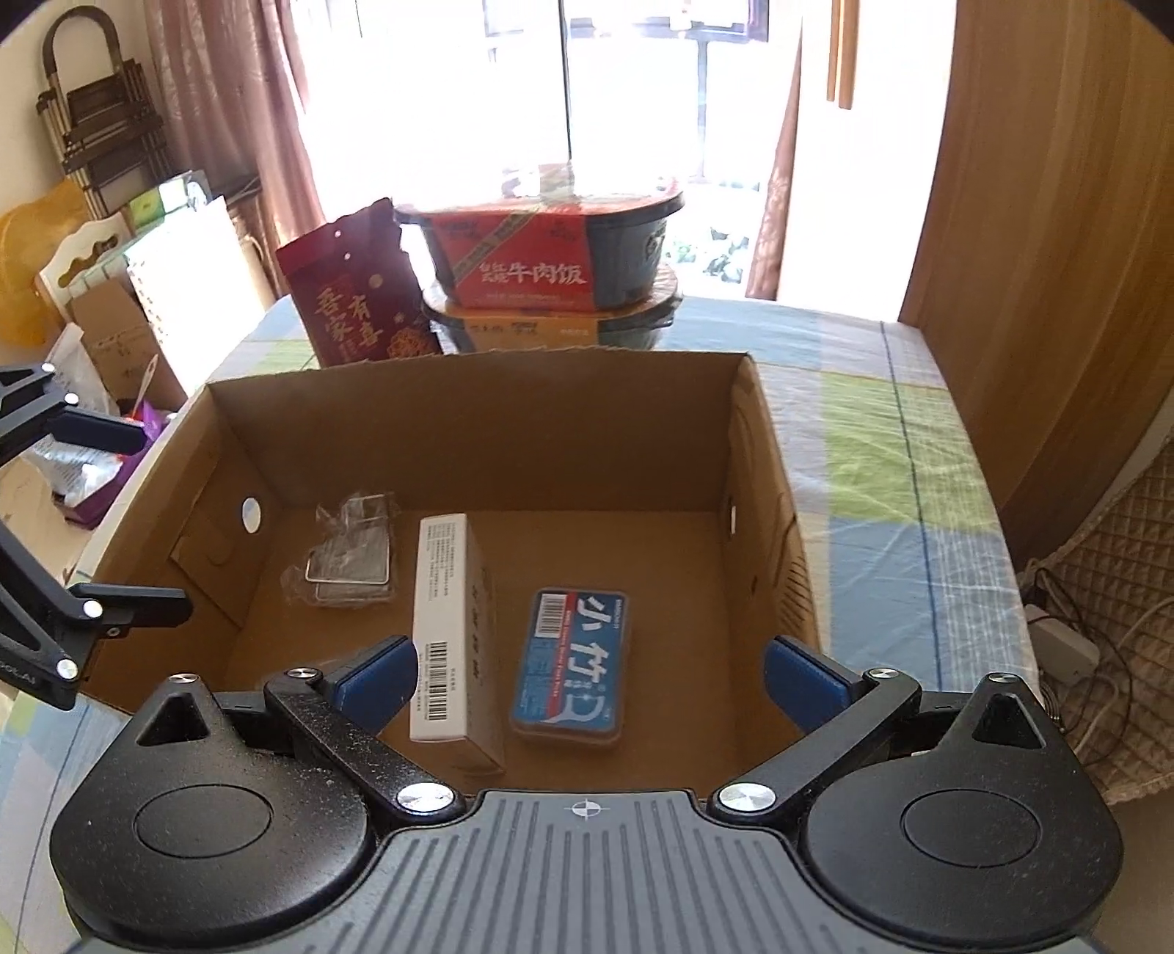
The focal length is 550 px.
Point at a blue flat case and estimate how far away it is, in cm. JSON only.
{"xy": [577, 668], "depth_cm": 27.1}
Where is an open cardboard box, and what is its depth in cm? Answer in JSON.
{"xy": [470, 410], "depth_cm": 31.2}
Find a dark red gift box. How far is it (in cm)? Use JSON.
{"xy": [354, 301], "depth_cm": 39.3}
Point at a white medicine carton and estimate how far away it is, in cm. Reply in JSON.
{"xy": [446, 623], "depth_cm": 24.7}
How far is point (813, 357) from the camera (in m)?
0.481
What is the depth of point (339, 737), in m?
0.068
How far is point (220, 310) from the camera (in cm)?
105.8
